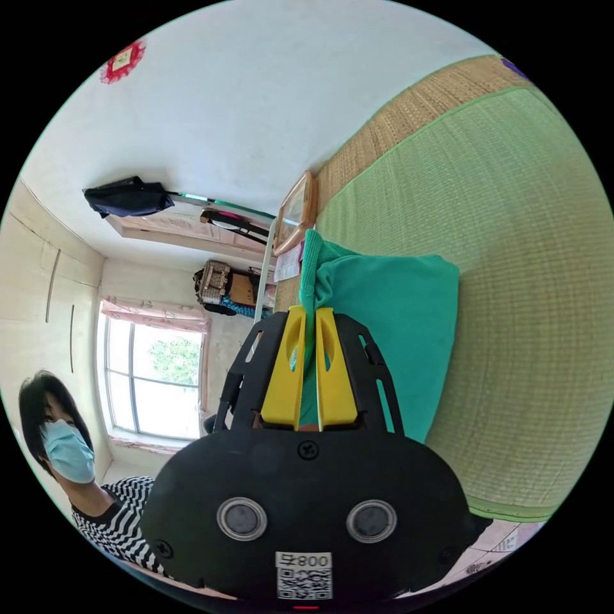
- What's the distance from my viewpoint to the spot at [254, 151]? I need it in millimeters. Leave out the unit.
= 697
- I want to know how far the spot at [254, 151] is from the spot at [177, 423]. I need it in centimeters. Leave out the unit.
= 435.9
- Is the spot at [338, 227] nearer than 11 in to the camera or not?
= no
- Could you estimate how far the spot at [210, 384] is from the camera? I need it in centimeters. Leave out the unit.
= 277.7
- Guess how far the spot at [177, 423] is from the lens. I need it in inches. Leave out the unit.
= 102.2
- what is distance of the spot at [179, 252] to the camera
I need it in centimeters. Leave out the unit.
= 195.9
